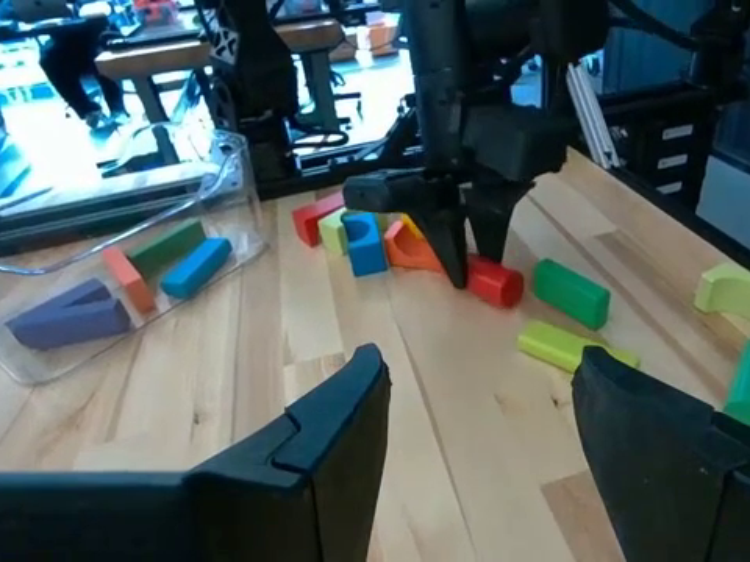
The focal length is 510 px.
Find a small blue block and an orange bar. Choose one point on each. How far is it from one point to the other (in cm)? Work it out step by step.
Small blue block: pixel (197, 267), depth ≈ 45.0 cm
Orange bar: pixel (124, 272), depth ≈ 41.8 cm
Difference across the image ≈ 4.7 cm
Depth difference = 45.0 − 41.8 = 3.2 cm
Total distance = √(difference across the image² + depth difference²) = √(4.7² + 3.2²) = 5.7 cm
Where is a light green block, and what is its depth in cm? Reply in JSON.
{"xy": [735, 291], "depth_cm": 34.6}
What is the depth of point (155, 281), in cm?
44.1
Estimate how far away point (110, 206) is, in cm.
58.7
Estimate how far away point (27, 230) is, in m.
0.56
